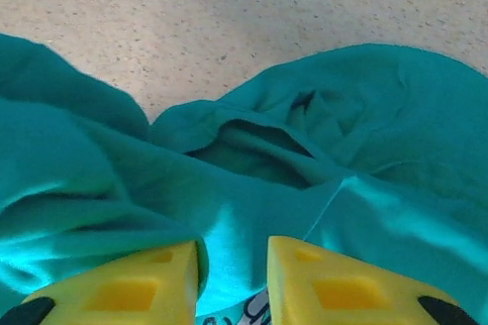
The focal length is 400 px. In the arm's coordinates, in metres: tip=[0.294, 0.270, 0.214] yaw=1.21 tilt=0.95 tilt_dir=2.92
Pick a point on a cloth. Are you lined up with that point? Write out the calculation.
Cloth: at (381, 154)
Going straight down, the gripper lands at: (289, 292)
Gap right in the image ≈ 0.071 m
Gap up in the image ≈ 0.082 m
Image right, in the arm's axes = (cos(yaw), sin(yaw)) = (cos(1.21), sin(1.21)) = (0.353, 0.936)
Image up, in the arm's axes = (-sin(yaw), cos(yaw)) = (-0.936, 0.353)
Move = gap right * image right + gap up * image up = 0.071 * (0.353, 0.936) + 0.082 * (-0.936, 0.353) = (-0.052, 0.095) m
New position = tip + move = (0.294, 0.270) + (-0.052, 0.095) = (0.242, 0.365) m
Distance to move = sqrt((-0.052)^2 + 0.095^2) = 0.108 m
Lined up (within 0.02 m)? 0.108 >= 0.02, so no
